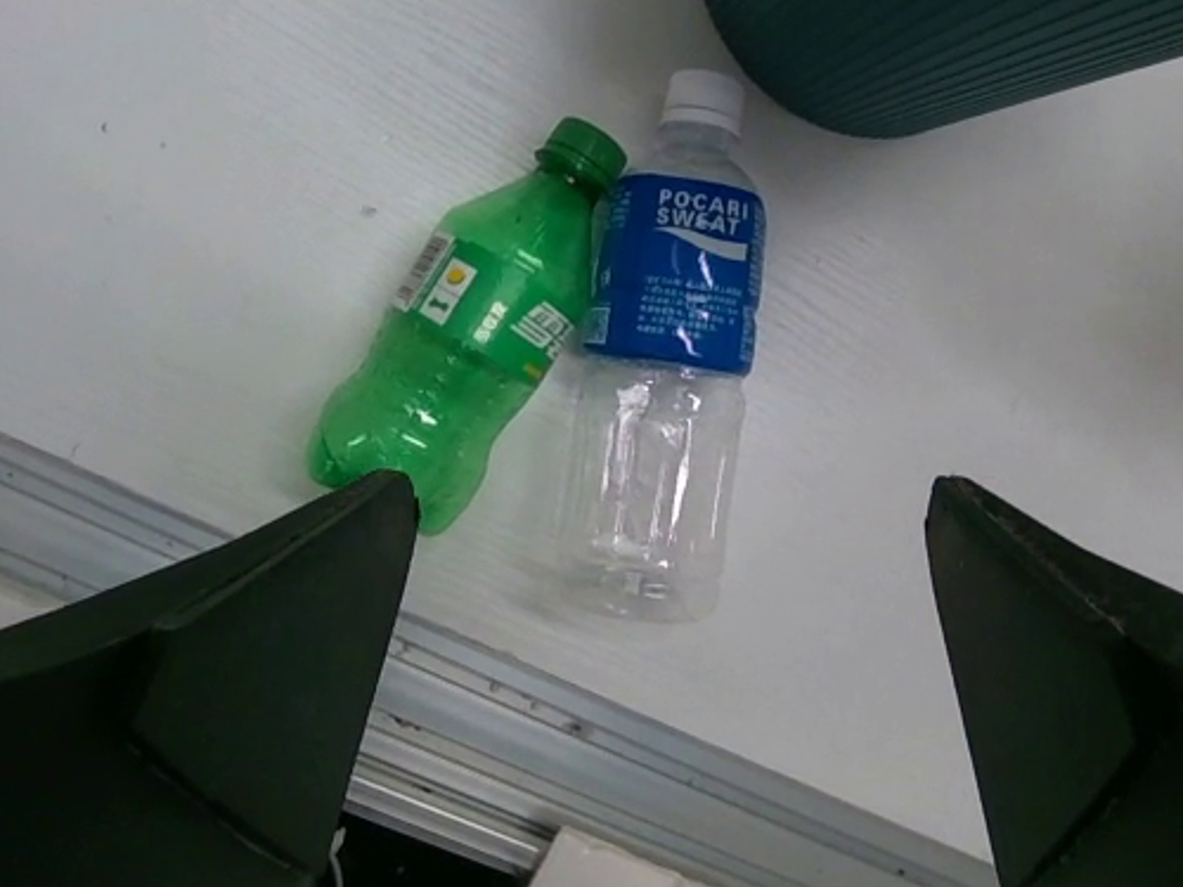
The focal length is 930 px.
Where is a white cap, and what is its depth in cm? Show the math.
Pixel: (703, 95)
Edges: (669, 93), (741, 105)
Size in the image = sqrt((741 - 669)^2 + (105 - 93)^2) = 73 px
Real size: about 2.8 cm
Depth = focal length * real size / size in the image = 930 * 2.8 / 73 = 35.7 cm
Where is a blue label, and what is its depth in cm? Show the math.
Pixel: (682, 244)
Edges: (666, 361), (692, 181)
Size in the image = sqrt((692 - 666)^2 + (361 - 181)^2) = 182 px
Real size: about 6.6 cm
Depth = focal length * real size / size in the image = 930 * 6.6 / 182 = 33.7 cm
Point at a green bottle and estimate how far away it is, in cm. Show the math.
Pixel: (493, 296)
Edges: (407, 274), (550, 361)
Size in the image = sqrt((550 - 407)^2 + (361 - 274)^2) = 167 px
Real size: about 5.8 cm
Depth = focal length * real size / size in the image = 930 * 5.8 / 167 = 32.3 cm
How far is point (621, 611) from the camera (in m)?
0.395
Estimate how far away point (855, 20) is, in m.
0.303
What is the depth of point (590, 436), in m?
0.387
